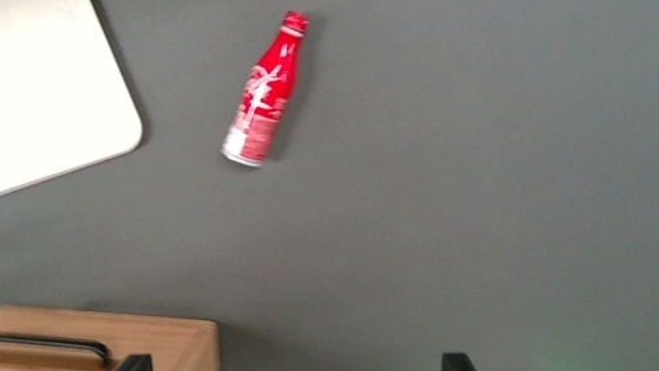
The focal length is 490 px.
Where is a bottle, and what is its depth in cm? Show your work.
Position in the image: (268, 89)
Edges: (240, 162), (296, 13)
Size in the image = √((296 − 240)² + (162 − 13)²) = 159 px
Real size ≈ 18.7 cm
Distance from the camera = focal length × real size / size in the image = 490 × 18.7 / 159 = 57.6 cm
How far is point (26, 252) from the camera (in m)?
0.698
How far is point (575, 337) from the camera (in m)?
0.691
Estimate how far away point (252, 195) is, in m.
0.657
